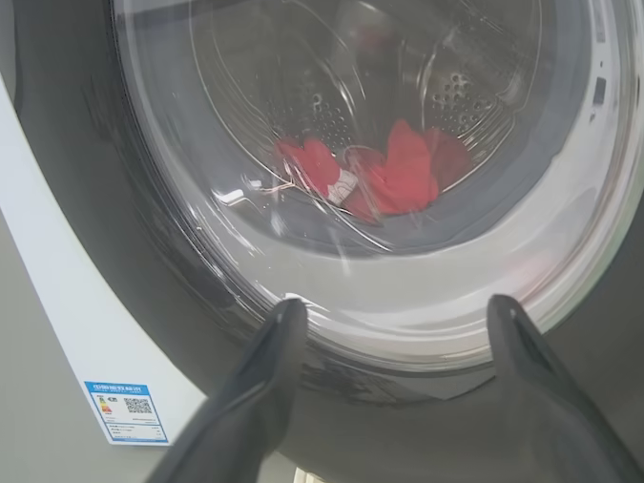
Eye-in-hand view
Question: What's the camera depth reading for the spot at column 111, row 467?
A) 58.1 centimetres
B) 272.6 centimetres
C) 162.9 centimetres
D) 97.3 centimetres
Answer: A) 58.1 centimetres

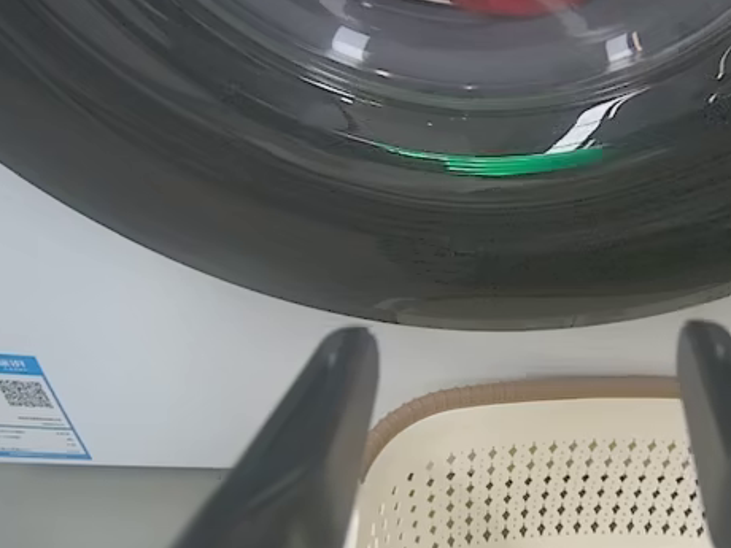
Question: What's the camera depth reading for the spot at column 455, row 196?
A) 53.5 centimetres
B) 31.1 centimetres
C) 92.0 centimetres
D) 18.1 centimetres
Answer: B) 31.1 centimetres

